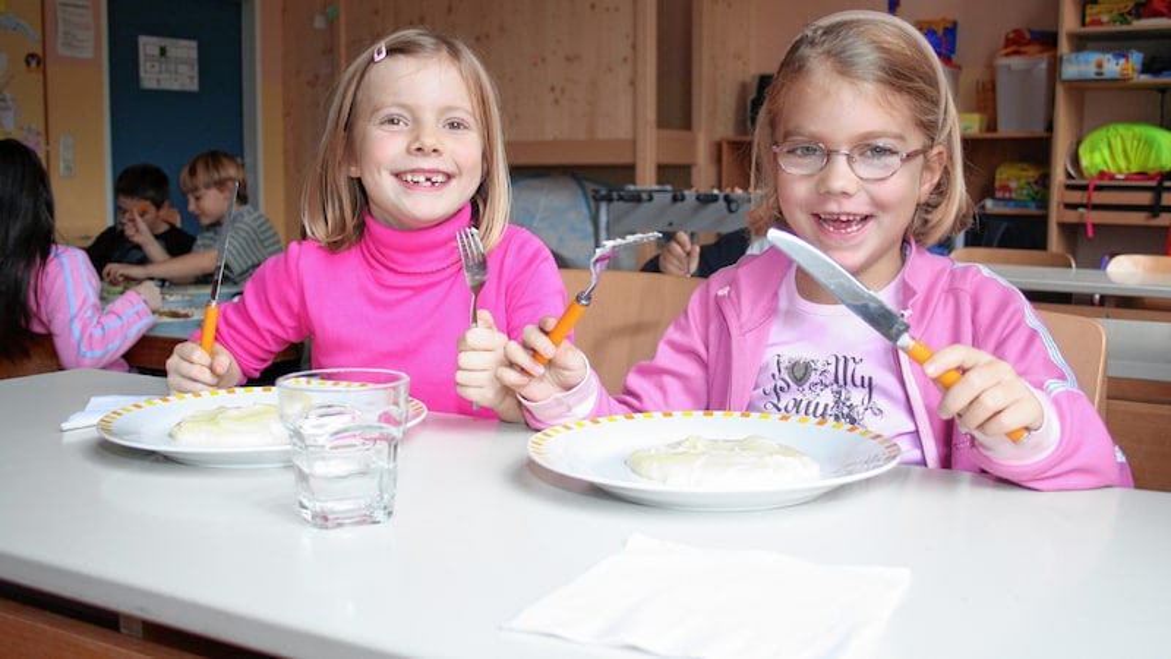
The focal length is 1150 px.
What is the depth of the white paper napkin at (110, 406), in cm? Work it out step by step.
Edges: (60, 429), (155, 397)
True span ≈ 10.8 cm
Apparent span = √((155 − 60)² + (429 − 397)²) = 100 px
Depth = focal length × true span ÷ apparent span = 1150 × 10.8 ÷ 100 = 124.2 cm
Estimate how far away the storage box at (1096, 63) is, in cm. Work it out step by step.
Edges: (1059, 67), (1142, 64)
True span ≈ 37.3 cm
Apparent span = √((1142 − 1059)² + (67 − 64)²) = 83 px
Depth = focal length × true span ÷ apparent span = 1150 × 37.3 ÷ 83 = 516.8 cm
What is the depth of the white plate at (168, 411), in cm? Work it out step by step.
Edges: (97, 424), (420, 422)
True span ≈ 31.9 cm
Apparent span = √((420 − 97)² + (424 − 422)²) = 323 px
Depth = focal length × true span ÷ apparent span = 1150 × 31.9 ÷ 323 = 113.6 cm
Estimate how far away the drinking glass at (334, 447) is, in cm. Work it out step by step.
Edges: (342, 368), (342, 526)
True span ≈ 11.9 cm
Apparent span = 526 − 368 = 158 px
Depth = focal length × true span ÷ apparent span = 1150 × 11.9 ÷ 158 = 86.6 cm
